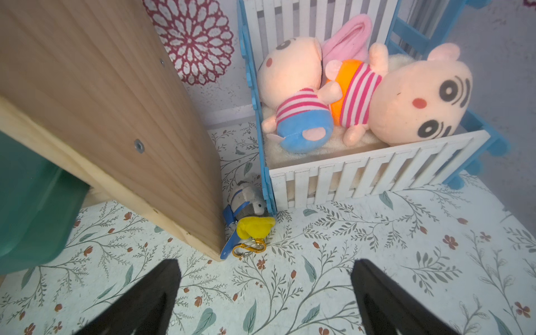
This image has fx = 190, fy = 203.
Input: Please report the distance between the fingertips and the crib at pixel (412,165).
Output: 25.6 cm
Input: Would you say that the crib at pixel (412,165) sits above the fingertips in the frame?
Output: yes
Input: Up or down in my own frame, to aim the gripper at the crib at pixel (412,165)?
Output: down
